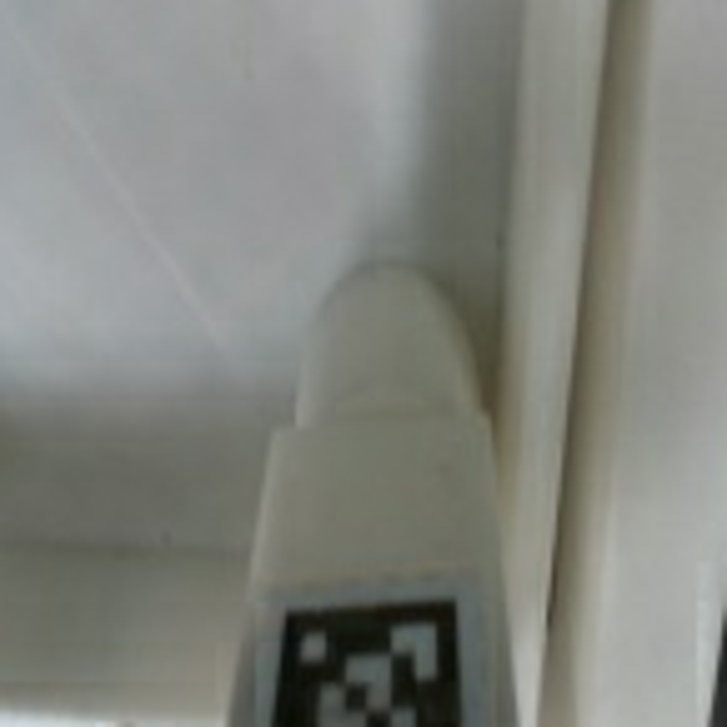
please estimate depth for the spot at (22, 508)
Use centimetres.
14.7 cm from the camera.
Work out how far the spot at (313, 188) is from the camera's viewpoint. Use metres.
0.130 m from the camera.
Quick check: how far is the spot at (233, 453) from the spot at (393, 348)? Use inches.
Best guess: 1.4 in.
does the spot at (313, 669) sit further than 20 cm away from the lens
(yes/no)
no
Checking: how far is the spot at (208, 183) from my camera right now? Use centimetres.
The spot at (208, 183) sits about 13.1 cm away.
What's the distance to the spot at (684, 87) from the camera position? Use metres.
Looks like 0.098 m.
